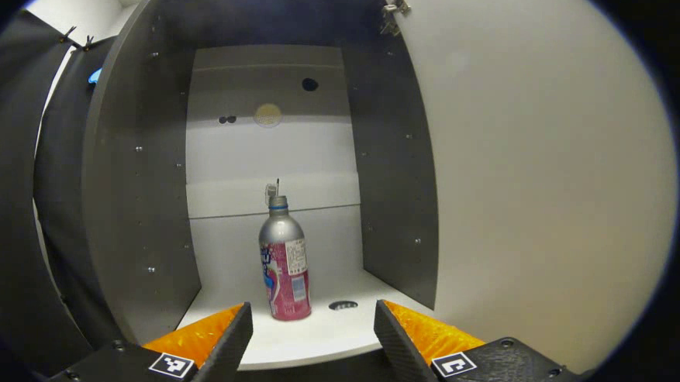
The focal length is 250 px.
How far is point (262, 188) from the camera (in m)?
0.45
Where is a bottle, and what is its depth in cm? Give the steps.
Position in the image: (281, 235)
Endpoints: (260, 255), (305, 250)
Apparent span = √((305 - 260)² + (255 - 250)²) = 45 px
True span ≈ 5.9 cm
Depth = focal length · true span / apparent span = 250 · 5.9 / 45 = 32.8 cm
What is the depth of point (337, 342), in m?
0.23
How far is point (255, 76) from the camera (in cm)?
45.9
